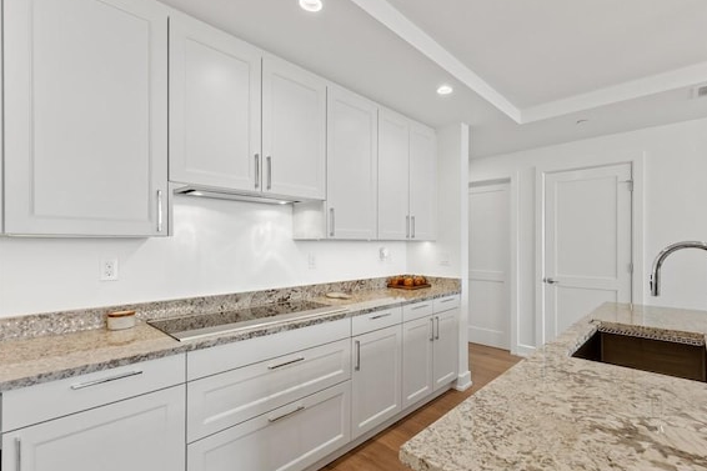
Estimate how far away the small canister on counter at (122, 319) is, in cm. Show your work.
Edges: (106, 320), (136, 320)
Physical size ≈ 14.1 cm
Size in the image = 136 - 106 = 30 px
Focal length ≈ 350 px
Depth = focal length × physical size / size in the image = 350 × 14.1 / 30 = 164.5 cm
